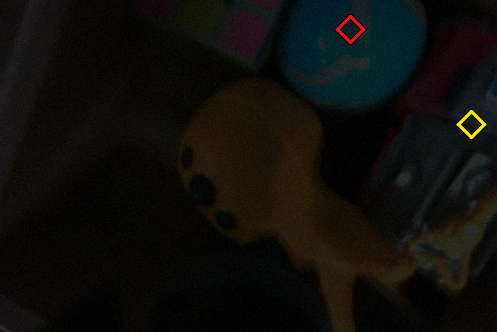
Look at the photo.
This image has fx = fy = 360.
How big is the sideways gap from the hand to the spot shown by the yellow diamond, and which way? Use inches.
right 3
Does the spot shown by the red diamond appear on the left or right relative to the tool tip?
right
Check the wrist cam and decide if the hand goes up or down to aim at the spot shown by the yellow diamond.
up
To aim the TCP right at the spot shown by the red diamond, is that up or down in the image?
up
